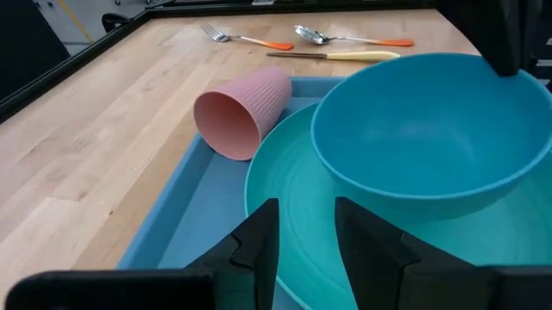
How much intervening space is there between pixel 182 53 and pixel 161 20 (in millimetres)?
240

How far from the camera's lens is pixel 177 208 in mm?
257

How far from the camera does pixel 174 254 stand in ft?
0.77

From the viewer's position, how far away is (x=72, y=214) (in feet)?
0.92

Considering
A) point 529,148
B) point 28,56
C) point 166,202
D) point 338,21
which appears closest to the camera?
point 529,148

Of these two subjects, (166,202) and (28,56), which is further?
(28,56)

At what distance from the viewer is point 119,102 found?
0.43 meters

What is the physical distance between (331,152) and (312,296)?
10.1 centimetres

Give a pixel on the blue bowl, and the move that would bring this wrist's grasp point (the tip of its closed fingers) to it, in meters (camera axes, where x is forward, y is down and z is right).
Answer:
[431, 129], offset (0.122, -0.043, 0.118)

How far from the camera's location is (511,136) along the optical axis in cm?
18.1

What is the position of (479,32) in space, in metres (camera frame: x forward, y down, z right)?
(0.183, -0.084, 0.134)

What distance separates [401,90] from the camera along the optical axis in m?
0.23

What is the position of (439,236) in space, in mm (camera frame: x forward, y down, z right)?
(208, 59, 121)

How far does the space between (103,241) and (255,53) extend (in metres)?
0.37

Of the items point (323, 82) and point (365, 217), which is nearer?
point (365, 217)

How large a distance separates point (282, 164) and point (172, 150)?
0.473ft

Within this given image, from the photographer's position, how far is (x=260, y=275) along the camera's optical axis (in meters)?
0.07

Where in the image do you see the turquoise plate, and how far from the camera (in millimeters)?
(297,194), 254 millimeters

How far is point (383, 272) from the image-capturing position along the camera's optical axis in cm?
6.6
